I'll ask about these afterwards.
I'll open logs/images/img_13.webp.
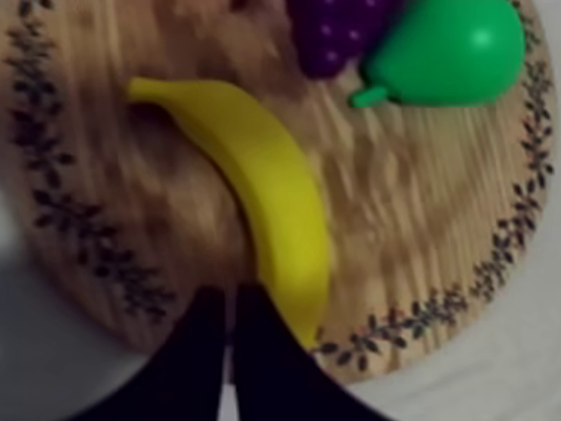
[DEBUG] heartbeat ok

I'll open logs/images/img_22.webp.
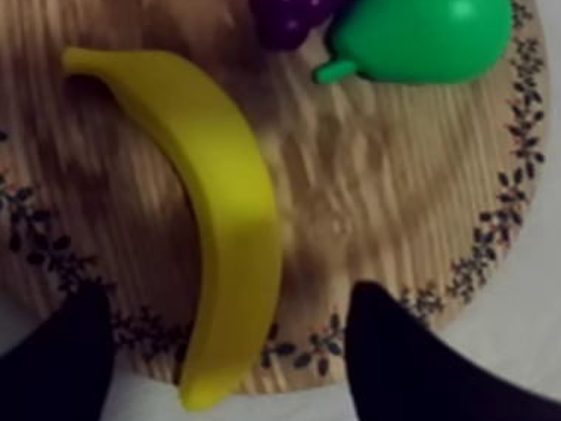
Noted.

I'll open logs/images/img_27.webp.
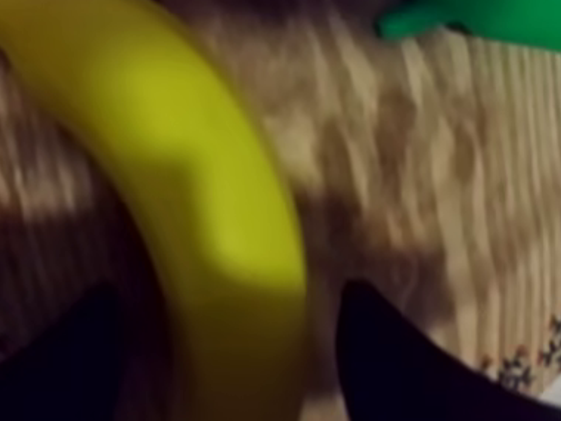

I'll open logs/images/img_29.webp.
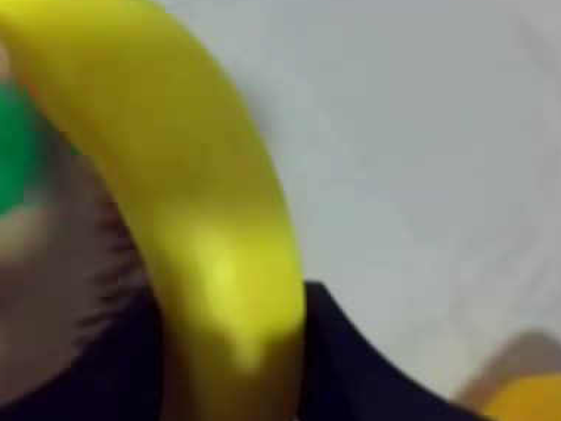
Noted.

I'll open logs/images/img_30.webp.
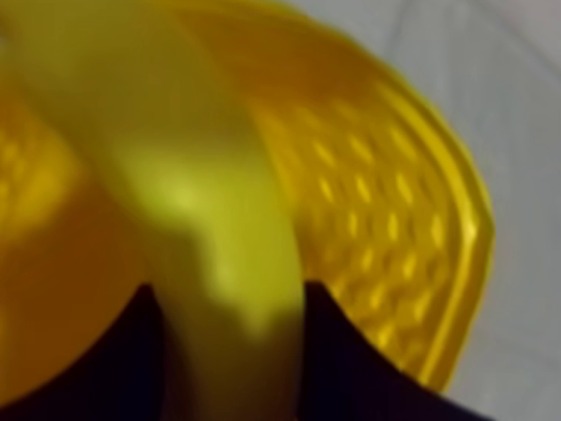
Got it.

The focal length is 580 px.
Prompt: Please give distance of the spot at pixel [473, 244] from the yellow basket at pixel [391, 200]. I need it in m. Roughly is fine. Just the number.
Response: 0.04

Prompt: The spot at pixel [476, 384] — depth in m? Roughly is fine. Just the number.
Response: 0.34

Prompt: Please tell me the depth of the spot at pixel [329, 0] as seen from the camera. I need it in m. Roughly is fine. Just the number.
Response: 0.29

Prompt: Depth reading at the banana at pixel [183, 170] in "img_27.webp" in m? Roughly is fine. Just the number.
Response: 0.10

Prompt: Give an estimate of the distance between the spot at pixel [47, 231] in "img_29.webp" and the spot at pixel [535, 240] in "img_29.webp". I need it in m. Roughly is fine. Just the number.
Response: 0.33

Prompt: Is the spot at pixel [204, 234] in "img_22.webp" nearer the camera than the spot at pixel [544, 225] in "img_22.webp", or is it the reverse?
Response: spot at pixel [204, 234] in "img_22.webp"

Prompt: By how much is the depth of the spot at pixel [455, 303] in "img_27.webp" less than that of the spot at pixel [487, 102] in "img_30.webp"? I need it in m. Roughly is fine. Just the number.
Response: 0.18

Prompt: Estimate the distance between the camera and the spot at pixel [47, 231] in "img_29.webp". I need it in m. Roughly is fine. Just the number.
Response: 0.27

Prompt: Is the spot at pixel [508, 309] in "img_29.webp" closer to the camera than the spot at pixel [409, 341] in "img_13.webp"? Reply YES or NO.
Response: NO

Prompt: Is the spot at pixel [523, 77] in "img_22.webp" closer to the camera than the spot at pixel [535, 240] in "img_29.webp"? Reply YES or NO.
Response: YES

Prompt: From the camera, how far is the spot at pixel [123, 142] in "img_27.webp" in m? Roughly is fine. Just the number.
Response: 0.10

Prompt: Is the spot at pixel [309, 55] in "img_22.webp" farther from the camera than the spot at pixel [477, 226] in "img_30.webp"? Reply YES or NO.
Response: YES

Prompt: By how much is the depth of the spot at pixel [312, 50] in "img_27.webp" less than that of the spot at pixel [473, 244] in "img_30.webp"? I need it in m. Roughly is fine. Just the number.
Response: 0.07

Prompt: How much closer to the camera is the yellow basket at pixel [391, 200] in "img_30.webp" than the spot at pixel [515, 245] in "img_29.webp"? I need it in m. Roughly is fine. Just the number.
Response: 0.15

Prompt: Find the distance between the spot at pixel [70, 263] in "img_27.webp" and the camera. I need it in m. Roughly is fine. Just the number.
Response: 0.13

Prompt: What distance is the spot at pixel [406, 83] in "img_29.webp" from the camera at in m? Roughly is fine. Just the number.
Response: 0.36

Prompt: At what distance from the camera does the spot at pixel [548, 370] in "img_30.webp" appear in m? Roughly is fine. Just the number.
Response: 0.37

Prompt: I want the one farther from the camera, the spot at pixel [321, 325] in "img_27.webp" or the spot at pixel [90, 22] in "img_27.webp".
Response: spot at pixel [321, 325] in "img_27.webp"

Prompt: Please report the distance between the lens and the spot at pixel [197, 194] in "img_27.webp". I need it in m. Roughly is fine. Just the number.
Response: 0.10

